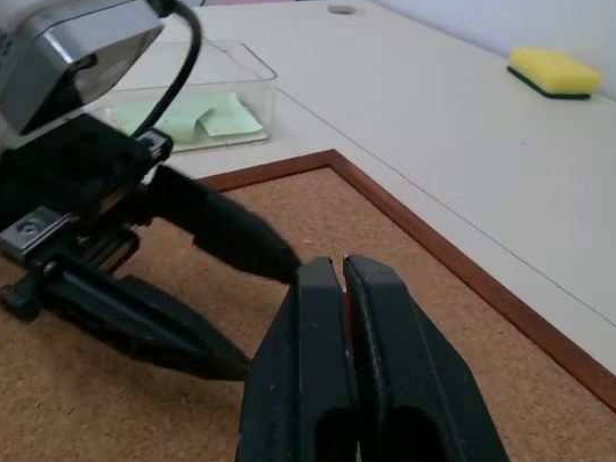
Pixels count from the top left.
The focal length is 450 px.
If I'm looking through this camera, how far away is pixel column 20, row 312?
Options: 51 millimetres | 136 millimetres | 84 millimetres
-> 136 millimetres
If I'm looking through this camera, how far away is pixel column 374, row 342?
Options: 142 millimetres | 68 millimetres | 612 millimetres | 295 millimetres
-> 68 millimetres
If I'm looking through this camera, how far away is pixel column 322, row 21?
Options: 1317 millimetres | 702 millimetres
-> 702 millimetres
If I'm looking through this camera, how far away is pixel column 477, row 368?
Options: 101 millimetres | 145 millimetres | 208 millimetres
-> 208 millimetres
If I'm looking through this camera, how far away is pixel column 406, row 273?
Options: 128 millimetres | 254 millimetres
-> 254 millimetres
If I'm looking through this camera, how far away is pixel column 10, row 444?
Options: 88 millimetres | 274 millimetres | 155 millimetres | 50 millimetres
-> 155 millimetres
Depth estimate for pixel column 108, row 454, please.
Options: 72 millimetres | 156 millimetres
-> 156 millimetres
